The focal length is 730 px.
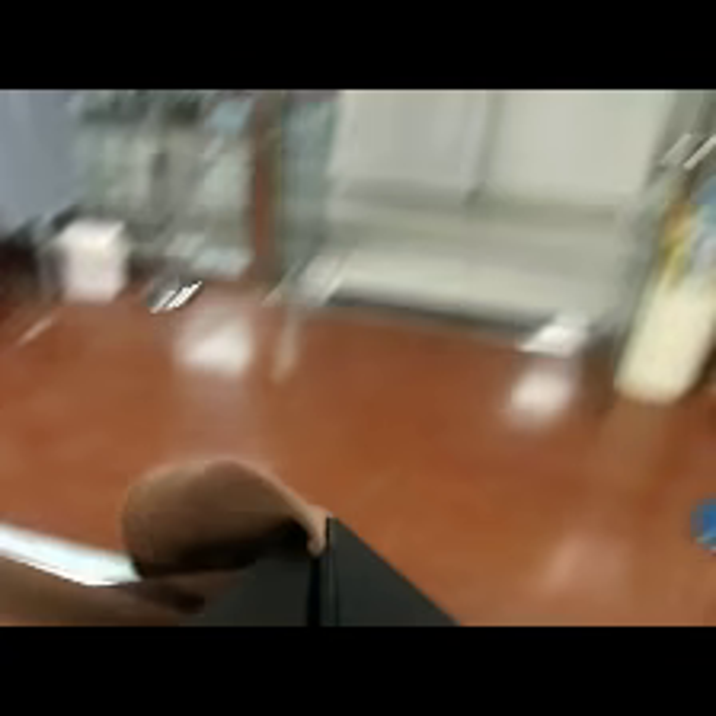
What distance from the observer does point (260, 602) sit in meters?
0.141

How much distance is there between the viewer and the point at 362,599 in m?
0.144
